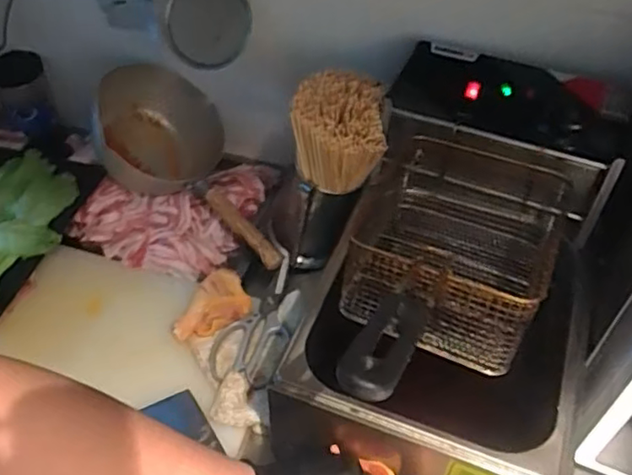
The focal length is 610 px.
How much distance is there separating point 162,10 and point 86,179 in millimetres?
259

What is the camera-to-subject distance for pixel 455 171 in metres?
0.703

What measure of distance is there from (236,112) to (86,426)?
66.6 cm

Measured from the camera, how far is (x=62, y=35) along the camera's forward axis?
0.934 metres

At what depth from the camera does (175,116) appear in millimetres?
950

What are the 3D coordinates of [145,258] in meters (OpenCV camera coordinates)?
(-0.239, 0.029, 0.846)

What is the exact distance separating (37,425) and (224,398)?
13.77 inches

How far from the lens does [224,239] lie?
2.889ft

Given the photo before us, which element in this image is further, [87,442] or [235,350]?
[235,350]

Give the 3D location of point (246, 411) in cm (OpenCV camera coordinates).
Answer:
(-7.7, 19.4, 67.6)

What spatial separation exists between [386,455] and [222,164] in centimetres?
55.4

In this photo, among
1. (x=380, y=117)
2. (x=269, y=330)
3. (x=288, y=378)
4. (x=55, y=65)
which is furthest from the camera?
(x=55, y=65)

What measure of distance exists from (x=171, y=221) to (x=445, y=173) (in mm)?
403

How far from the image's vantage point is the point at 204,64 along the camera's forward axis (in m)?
0.837

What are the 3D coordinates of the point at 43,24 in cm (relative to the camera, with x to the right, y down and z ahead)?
(-40.9, -31.8, 90.9)

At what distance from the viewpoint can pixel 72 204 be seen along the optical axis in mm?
835

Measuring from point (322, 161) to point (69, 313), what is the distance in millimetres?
383

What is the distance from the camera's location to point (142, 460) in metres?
0.396

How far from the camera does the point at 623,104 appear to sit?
0.687 m

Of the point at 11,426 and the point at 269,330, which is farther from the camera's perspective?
the point at 269,330

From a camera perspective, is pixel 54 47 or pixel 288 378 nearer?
pixel 288 378

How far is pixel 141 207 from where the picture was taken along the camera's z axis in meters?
0.886

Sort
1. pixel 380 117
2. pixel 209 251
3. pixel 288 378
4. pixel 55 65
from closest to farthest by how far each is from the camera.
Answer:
1. pixel 288 378
2. pixel 380 117
3. pixel 209 251
4. pixel 55 65
